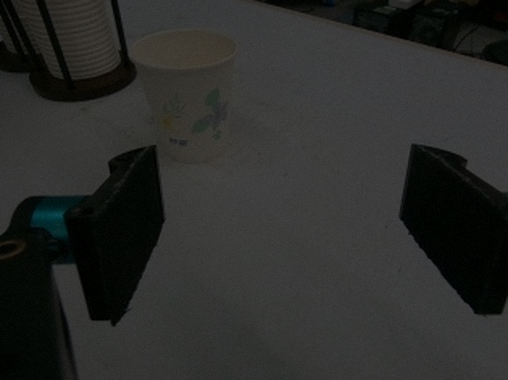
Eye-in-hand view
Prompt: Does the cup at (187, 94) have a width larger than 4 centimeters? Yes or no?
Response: yes

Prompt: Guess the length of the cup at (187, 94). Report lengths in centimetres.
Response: 9.9

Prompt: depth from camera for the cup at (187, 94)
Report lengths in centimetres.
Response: 22.9

